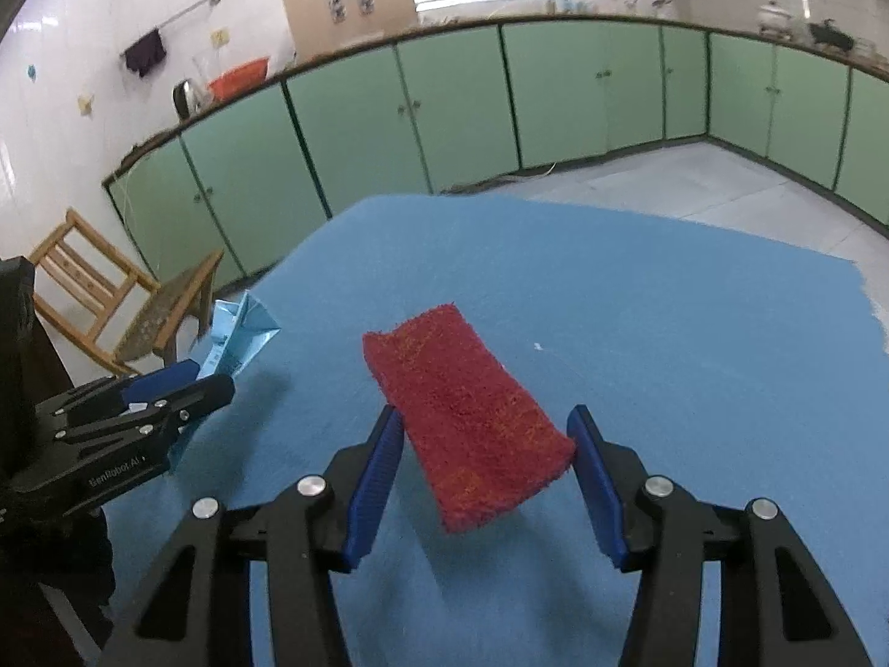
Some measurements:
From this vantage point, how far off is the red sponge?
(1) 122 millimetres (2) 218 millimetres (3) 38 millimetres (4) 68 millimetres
(1) 122 millimetres
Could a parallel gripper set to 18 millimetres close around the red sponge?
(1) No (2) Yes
(1) No
